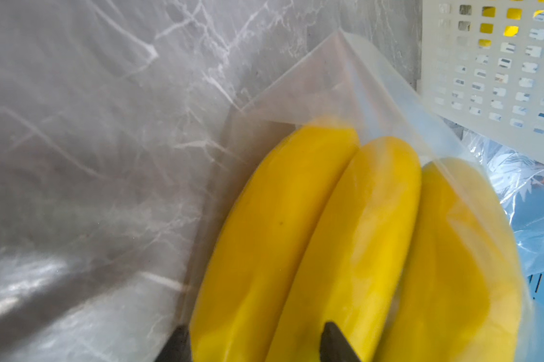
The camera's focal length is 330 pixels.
In the gripper's own coordinates, how far up or down is the white basket at (512, 69) from its approach axis? Use inches. Leave out the unit. Positive means up. 1.6
Does the end effector have to travel left to line up with the white basket at (512, 69)? Write 1 for yes and 0 for no. 0
How far must I push the gripper forward so the fingertips line up with the white basket at (512, 69)? Use inches. Leave out the unit. 6.0
